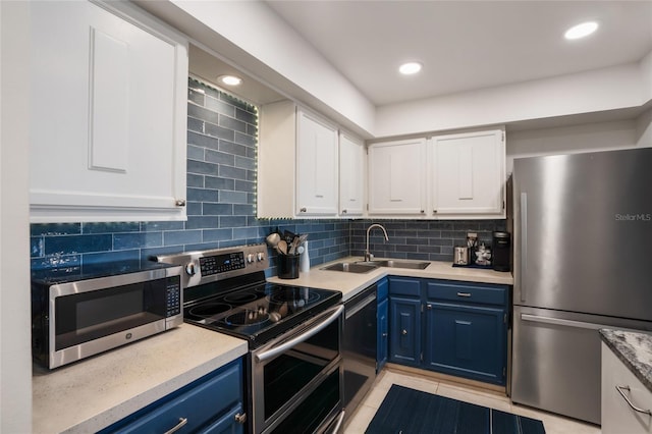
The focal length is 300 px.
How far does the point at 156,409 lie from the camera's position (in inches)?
32.8

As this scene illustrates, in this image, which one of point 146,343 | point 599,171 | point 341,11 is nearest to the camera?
point 146,343

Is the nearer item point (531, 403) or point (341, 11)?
point (341, 11)

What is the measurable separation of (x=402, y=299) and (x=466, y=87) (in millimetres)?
1865

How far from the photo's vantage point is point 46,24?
838 mm

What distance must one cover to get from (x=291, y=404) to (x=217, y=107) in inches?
63.9

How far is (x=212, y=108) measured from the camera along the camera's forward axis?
1.76m

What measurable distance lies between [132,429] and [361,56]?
2217 millimetres

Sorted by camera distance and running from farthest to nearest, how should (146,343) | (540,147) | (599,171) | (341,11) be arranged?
(540,147)
(599,171)
(341,11)
(146,343)

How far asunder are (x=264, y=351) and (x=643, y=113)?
3.13 metres

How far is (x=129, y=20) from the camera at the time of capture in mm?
1051

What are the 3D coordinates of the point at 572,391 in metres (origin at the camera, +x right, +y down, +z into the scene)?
(1.65, 1.17, 2.03)

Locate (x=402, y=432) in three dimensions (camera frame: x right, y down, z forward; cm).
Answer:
(49, 137, 193)

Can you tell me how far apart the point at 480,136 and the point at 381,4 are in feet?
5.08

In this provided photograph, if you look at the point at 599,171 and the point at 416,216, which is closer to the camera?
the point at 599,171

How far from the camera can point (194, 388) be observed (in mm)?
937

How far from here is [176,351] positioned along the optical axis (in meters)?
1.02

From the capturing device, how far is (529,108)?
2.41m

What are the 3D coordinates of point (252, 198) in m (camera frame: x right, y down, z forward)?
(-0.50, -0.13, 2.05)

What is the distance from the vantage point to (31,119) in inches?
31.9

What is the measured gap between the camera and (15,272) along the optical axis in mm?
542

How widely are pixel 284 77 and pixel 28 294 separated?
58.2 inches

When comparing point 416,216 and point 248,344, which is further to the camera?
point 416,216
